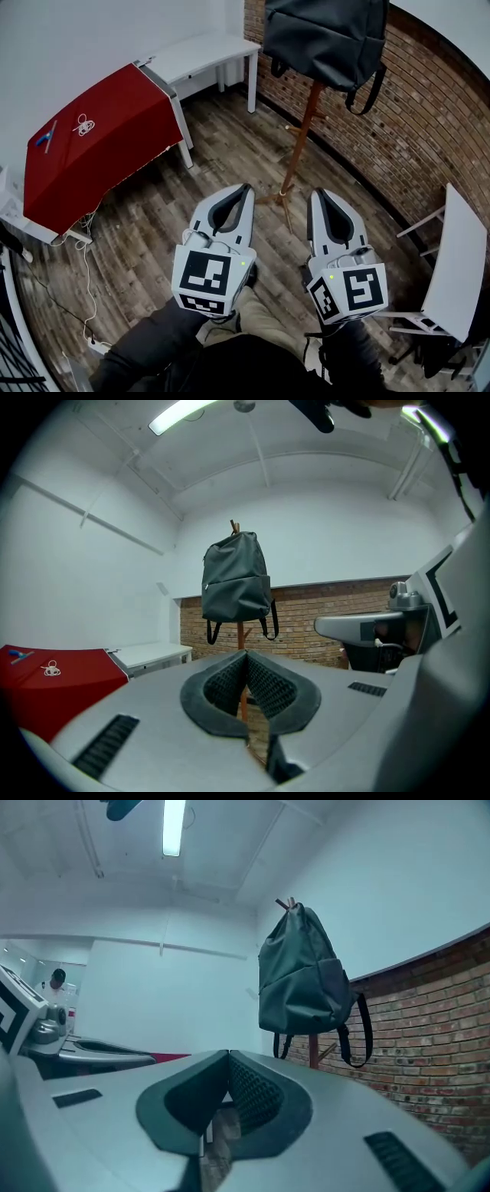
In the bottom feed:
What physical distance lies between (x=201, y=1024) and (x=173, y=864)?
2293 millimetres

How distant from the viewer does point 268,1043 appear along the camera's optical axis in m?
1.91

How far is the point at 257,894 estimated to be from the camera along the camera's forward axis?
201.3 centimetres

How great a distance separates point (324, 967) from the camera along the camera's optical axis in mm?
332

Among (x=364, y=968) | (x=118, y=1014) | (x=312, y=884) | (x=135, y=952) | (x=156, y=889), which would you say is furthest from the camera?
(x=156, y=889)

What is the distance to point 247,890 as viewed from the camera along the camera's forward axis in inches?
76.28

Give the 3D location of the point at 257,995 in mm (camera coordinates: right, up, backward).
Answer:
(191, 13, -2136)

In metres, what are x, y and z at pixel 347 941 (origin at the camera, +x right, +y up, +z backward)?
(0.789, 0.402, -0.941)

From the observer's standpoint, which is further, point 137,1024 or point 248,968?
point 248,968

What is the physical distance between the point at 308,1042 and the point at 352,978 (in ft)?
2.47

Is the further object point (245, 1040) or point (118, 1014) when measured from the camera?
point (245, 1040)

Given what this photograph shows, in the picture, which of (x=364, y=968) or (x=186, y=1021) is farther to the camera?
(x=186, y=1021)

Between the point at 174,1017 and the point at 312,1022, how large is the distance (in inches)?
63.83

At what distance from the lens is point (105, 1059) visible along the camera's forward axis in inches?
3.58

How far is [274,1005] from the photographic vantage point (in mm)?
448

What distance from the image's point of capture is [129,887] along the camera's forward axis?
1.49 metres

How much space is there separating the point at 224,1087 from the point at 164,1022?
1726 millimetres

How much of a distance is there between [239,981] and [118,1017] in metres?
1.64

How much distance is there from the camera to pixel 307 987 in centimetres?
34.4

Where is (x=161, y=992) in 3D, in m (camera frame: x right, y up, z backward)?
(-1.007, 0.034, -1.578)

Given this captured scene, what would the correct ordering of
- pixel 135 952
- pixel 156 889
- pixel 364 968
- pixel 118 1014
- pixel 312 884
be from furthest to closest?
pixel 156 889 → pixel 135 952 → pixel 118 1014 → pixel 312 884 → pixel 364 968

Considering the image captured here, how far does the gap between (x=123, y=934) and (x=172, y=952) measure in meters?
0.74

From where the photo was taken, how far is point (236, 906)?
2.22 metres
